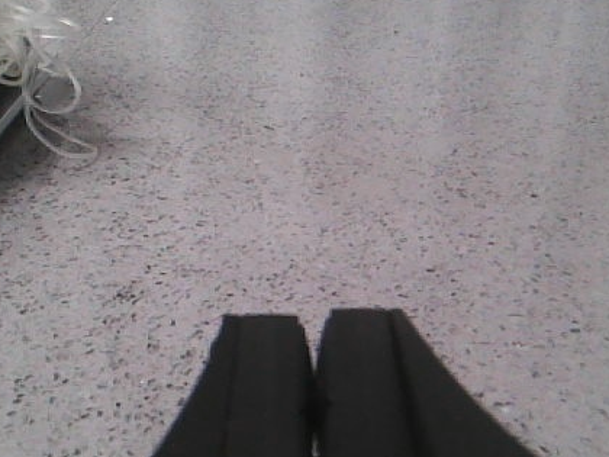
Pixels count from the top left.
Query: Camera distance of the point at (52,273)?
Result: about 24.9 cm
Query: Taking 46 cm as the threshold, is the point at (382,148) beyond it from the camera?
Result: no
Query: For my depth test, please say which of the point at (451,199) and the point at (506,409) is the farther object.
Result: the point at (451,199)
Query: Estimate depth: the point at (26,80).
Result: about 32.8 cm
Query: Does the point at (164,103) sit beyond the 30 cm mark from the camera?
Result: yes
